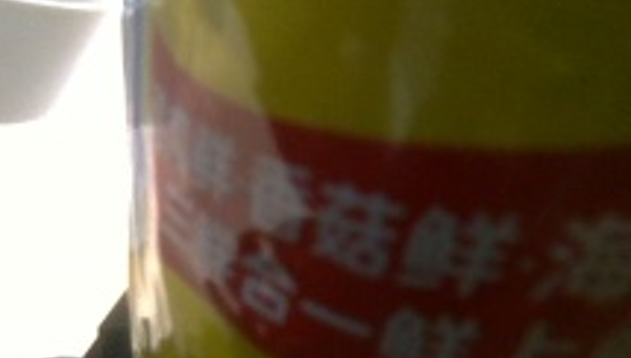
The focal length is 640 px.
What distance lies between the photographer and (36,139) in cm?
23.7

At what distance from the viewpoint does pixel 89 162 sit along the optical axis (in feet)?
0.81

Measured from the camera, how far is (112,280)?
219 mm

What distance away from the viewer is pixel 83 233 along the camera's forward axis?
22.4 centimetres

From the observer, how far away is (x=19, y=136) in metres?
0.23

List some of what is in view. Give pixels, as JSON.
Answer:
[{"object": "yellow pouch", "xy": [515, 218]}]

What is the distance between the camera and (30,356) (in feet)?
0.61

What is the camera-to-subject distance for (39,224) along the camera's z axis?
0.707 ft

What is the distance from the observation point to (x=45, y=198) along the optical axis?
22.3 centimetres
